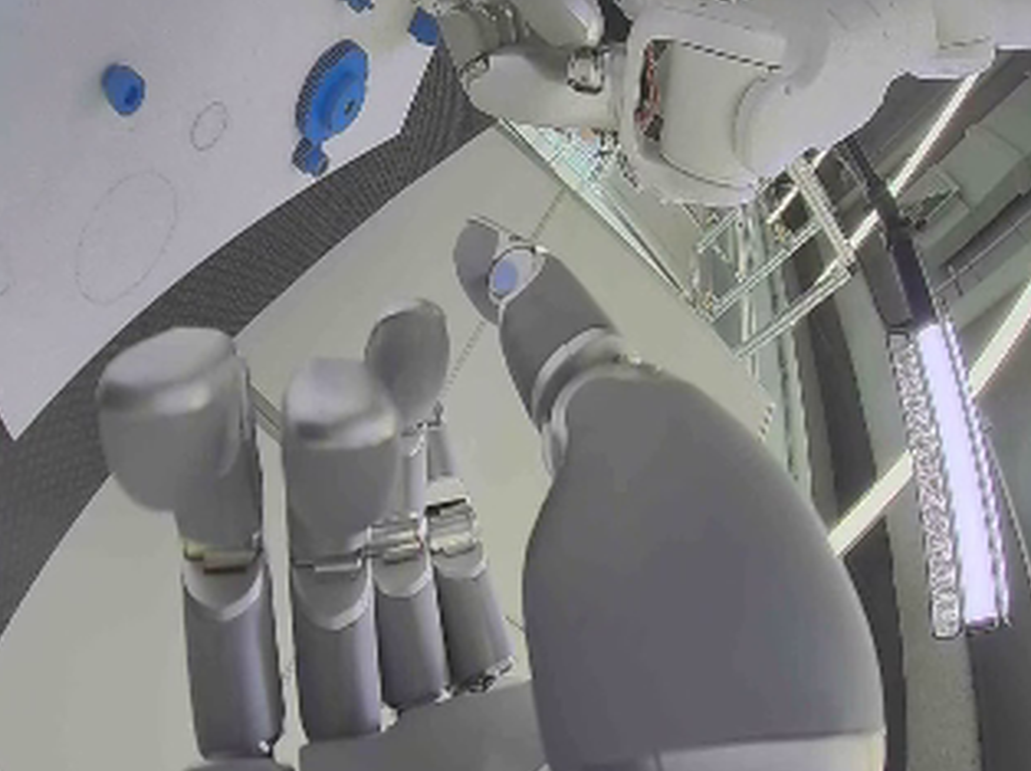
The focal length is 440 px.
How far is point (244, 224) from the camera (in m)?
0.27
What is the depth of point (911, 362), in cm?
51.5
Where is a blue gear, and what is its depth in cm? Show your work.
Location: (329, 100)
Endpoints: (296, 160), (359, 49)
Apparent size = √((359 - 296)² + (160 - 49)²) = 128 px
Actual size ≈ 7.8 cm
Distance = focal length × actual size / apparent size = 440 × 7.8 / 128 = 26.8 cm
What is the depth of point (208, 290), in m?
0.28
